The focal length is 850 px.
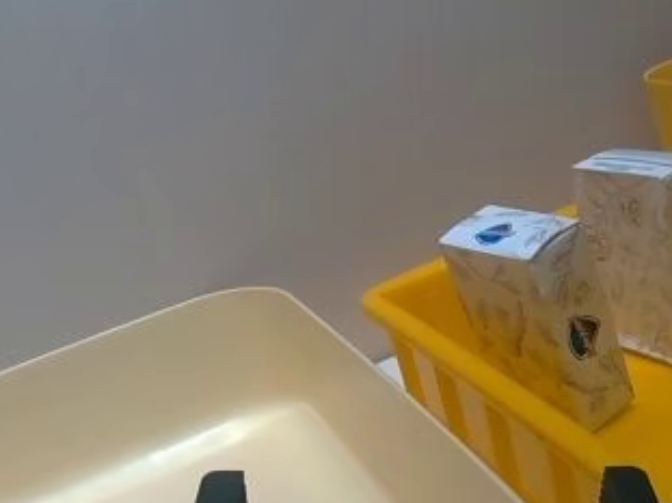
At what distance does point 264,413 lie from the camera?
484 mm

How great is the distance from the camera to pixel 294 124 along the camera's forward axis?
1.577ft

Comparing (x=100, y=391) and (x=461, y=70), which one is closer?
(x=100, y=391)

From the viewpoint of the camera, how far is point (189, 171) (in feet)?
1.536

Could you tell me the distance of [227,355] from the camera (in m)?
0.481

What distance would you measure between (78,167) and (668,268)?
0.298 metres

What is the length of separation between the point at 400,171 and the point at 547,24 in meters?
0.126

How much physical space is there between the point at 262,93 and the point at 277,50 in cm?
2.4

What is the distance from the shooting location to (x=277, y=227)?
490 mm

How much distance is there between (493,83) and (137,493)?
1.021 feet

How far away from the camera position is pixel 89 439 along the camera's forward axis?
467 millimetres

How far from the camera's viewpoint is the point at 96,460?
18.44 inches

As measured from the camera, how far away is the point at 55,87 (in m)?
0.438

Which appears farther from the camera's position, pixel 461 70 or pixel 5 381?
pixel 461 70

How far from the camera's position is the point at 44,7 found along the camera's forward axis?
0.429m

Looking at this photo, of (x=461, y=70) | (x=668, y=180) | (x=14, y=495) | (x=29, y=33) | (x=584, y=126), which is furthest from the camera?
(x=584, y=126)

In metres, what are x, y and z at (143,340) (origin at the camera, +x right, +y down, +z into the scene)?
(-0.104, 0.049, 0.469)

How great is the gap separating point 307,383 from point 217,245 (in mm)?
92

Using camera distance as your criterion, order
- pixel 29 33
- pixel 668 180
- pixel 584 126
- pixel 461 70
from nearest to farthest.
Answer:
pixel 668 180, pixel 29 33, pixel 461 70, pixel 584 126

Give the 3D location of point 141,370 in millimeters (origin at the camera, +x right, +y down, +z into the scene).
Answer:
(-106, 66, 470)

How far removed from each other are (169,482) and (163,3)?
9.75 inches

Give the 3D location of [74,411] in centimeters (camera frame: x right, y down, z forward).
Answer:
(-14.1, 8.7, 46.4)
